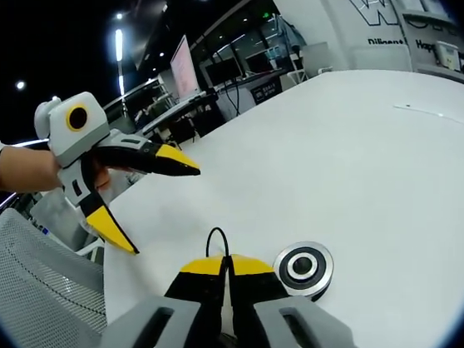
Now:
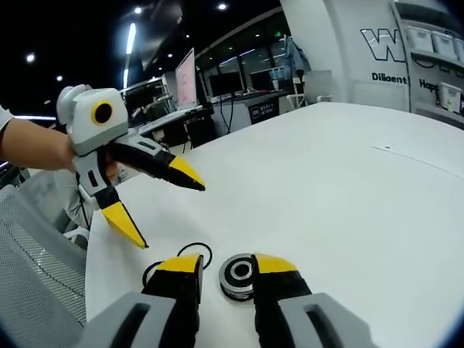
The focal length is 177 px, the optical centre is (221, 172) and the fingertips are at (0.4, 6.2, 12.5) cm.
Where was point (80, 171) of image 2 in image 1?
[65, 182]
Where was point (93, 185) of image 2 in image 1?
[77, 194]
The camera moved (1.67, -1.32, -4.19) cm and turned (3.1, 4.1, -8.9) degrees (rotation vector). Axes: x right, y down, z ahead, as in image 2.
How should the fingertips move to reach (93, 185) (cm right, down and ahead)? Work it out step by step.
Match in image 1: (77, 194)
Lens distortion: too large to triangulate
Depth ~ 14.3 cm
Right of the camera ~ -12.8 cm
Down from the camera ~ 1.3 cm
Offset = (right, down, depth) - fingertips = (-12.8, 1.3, 14.3) - (0.4, 6.2, 12.5) = (-13.2, -4.9, 1.8) cm
Between the fingers? no
